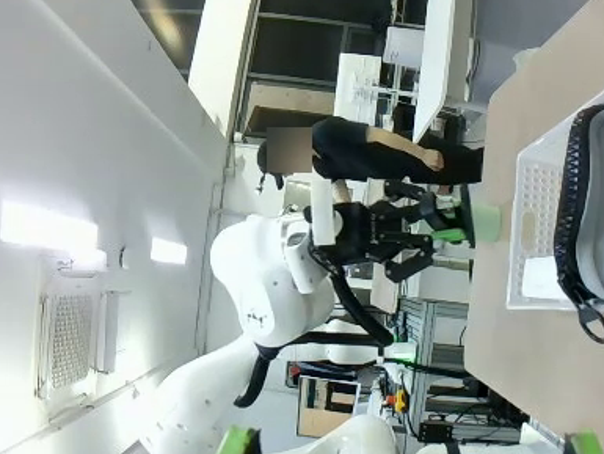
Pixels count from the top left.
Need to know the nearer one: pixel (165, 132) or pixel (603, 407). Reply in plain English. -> pixel (603, 407)
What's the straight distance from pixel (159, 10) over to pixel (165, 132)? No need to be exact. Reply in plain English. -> Around 4 ft.
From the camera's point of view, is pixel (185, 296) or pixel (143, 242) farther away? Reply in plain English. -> Pixel (185, 296) lies farther out.
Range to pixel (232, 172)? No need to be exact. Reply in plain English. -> Looks like 22 ft.
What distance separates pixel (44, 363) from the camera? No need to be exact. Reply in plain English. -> About 12 ft.
